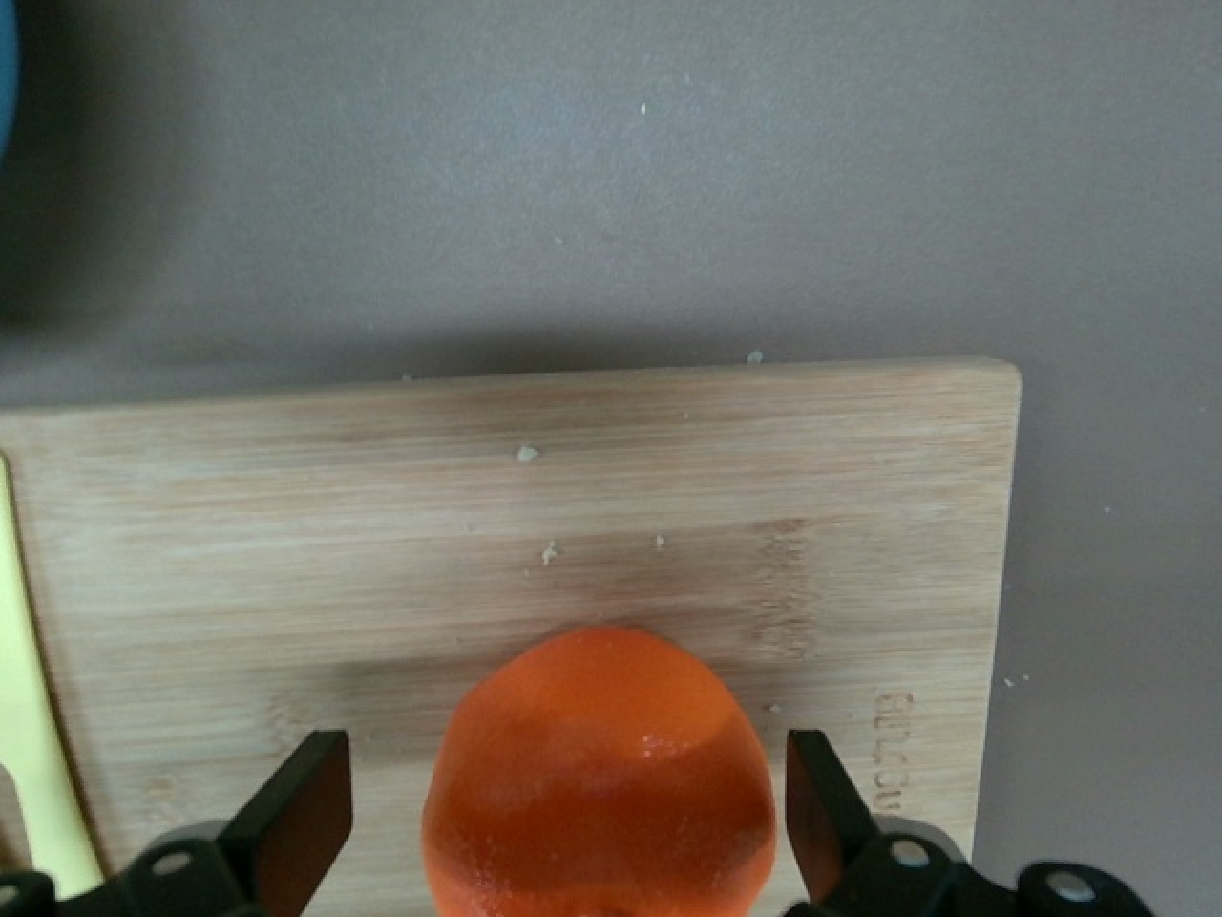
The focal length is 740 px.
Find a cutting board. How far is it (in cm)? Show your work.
Pixel: (571, 516)
Edge pixels: (50, 674), (997, 611)
Size in pixels = sqrt((997 - 50)**2 + (674 - 611)**2) = 949 px
Physical size ~ 23.1 cm
Depth = focal length * physical size / size in pixels = 740 * 23.1 / 949 = 18.0 cm
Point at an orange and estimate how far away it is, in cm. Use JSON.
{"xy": [602, 772], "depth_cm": 13.4}
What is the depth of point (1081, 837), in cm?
22.2
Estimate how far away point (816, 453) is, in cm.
17.0
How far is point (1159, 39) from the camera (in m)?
0.17
